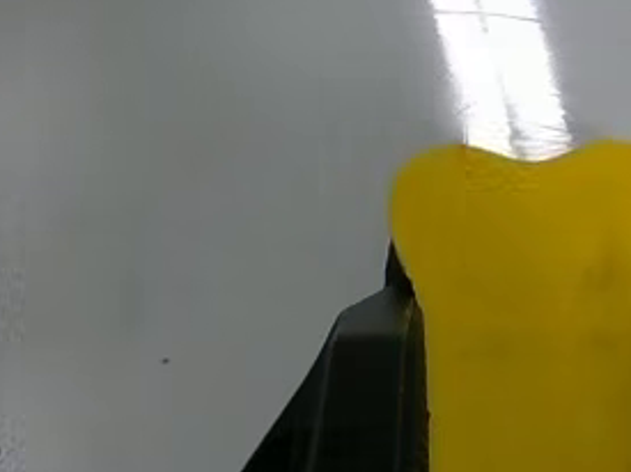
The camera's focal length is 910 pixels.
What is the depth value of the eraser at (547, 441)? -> About 8.2 centimetres
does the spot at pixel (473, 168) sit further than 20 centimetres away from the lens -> No
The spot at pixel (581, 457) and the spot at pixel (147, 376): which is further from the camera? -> The spot at pixel (147, 376)
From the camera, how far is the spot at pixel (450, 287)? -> About 9.0 centimetres
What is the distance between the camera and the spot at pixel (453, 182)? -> About 9.4 centimetres
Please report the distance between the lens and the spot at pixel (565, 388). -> About 8.4 centimetres
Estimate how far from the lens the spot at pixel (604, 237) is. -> About 9.0 centimetres
